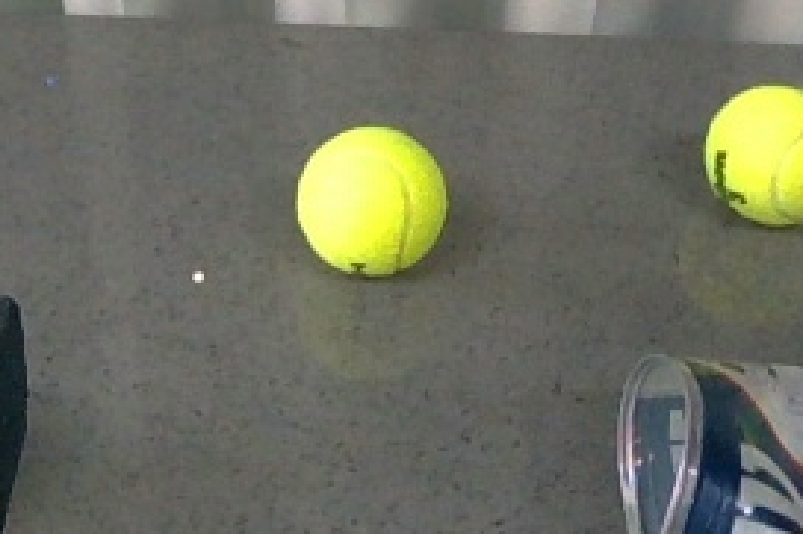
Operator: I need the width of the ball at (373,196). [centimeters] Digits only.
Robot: 6.6
